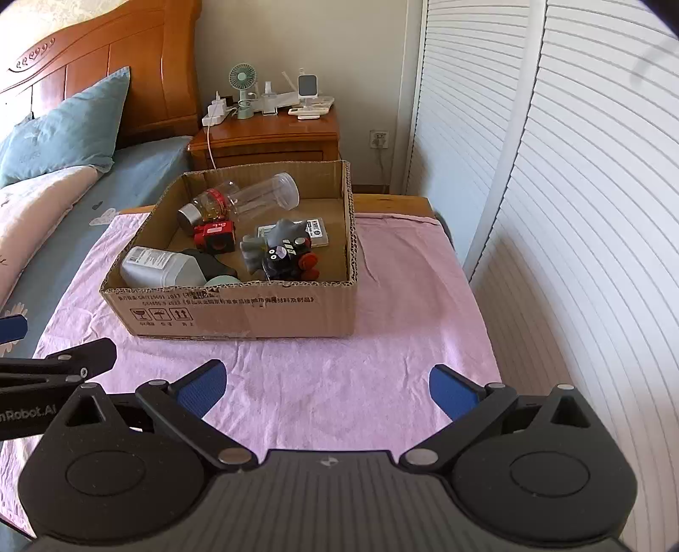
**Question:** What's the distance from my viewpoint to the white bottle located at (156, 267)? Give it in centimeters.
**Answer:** 27.2

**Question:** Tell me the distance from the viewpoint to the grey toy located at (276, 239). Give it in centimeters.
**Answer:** 31.4

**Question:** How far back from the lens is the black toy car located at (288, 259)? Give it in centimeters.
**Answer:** 28.4

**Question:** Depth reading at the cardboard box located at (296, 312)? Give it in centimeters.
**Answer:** 27.1

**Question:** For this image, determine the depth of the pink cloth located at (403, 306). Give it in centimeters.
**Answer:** 33.3

